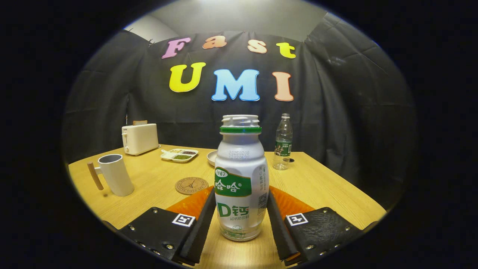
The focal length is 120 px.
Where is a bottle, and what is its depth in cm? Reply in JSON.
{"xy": [241, 172], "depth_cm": 9.7}
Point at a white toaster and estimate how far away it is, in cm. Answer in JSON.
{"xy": [140, 135], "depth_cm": 50.9}
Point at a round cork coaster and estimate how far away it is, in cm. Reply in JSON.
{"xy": [189, 185], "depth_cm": 28.2}
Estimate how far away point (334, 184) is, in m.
0.27
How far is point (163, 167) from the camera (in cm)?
39.4
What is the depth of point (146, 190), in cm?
21.6
